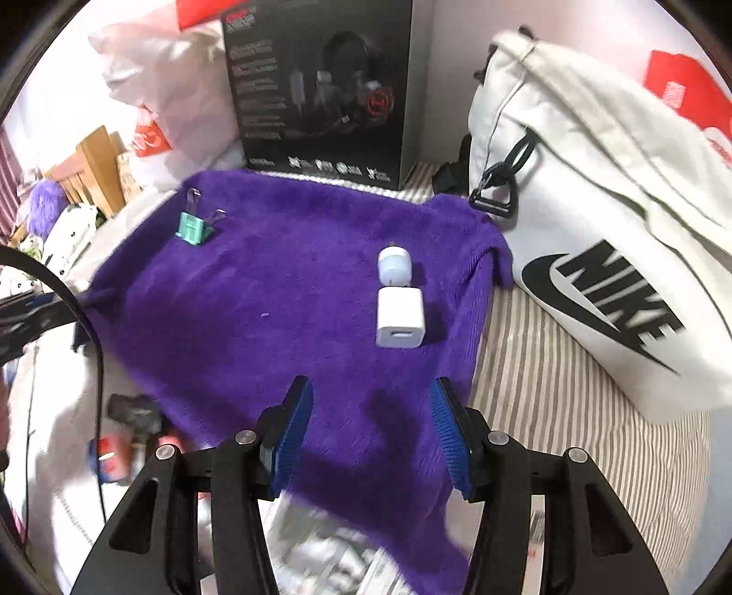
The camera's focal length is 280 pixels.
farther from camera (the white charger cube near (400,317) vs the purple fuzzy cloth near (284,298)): purple fuzzy cloth
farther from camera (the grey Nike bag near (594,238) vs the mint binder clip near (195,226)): mint binder clip
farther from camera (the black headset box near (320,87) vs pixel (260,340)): black headset box near (320,87)
